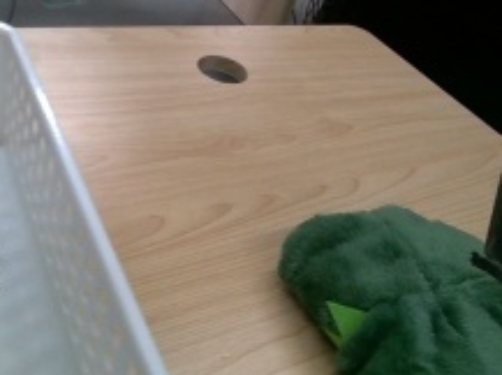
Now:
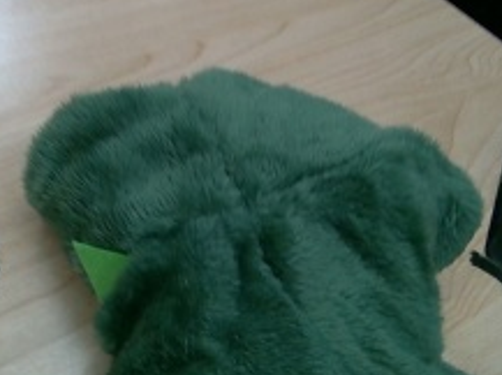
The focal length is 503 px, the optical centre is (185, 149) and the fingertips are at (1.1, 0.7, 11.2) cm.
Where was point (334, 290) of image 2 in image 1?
[491, 345]
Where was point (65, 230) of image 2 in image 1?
[320, 295]
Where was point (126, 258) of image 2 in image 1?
[367, 312]
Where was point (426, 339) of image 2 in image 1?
out of view
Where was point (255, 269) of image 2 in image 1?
[444, 326]
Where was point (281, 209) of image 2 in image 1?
[455, 295]
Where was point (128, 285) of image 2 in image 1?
[369, 328]
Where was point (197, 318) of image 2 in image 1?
[414, 349]
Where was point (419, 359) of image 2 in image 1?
out of view
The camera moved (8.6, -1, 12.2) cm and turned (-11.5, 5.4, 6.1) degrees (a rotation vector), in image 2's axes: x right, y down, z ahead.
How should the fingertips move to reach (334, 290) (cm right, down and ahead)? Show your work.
Match in image 1: (491, 345)
Lens distortion: small
With the camera's turn undone = (491, 345) rotated by (11.5, -5.4, -6.1) degrees = (429, 202)
Disparity in x = 429 - 334 = 95 px
Pixels from centre = 429 - 185 = 244 px
Depth = (focal length * move right - pixels from centre * move ahead) / disparity = (503 * 8.6 - 244 * 12.2) / 95 = (4325.8 - 2976.8) / 95 = 1349 / 95 = 14.2 cm
Right of the camera = (x - centre x) * depth / focal length = (334 - 185) * 14.2 / 503 = 4.2 cm
Down from the camera = (y - centre y) * depth / focal length = (290 - 149) * 14.2 / 503 = 4.0 cm
Offset = (right, down, depth) - fingertips = (4.2, 4.0, 14.2) - (1.1, 0.7, 11.2) = (3.1, 3.3, 3.0) cm
Would closing now pinch that exact spot? no
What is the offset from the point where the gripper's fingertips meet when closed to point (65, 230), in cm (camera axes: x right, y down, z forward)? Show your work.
Match in image 1: (320, 295)
Lens distortion: small
With the camera's turn undone = (320, 295) rotated by (11.5, -5.4, -6.1) degrees = (275, 177)
Disparity in x = 275 - 65 = 210 px
Pixels from centre = 275 - 185 = 90 px
Depth = (focal length * move right - pixels from centre * move ahead) / disparity = (503 * 8.6 - 90 * 12.2) / 210 = (4325.8 - 1098) / 210 = 3227.8 / 210 = 15.4 cm
Right of the camera = (x - centre x) * depth / focal length = (65 - 185) * 15.4 / 503 = -3.7 cm
Down from the camera = (y - centre y) * depth / focal length = (230 - 149) * 15.4 / 503 = 2.5 cm
Offset = (right, down, depth) - fingertips = (-3.7, 2.5, 15.4) - (1.1, 0.7, 11.2) = (-4.8, 1.8, 4.2) cm
Would closing now pinch that exact spot? no
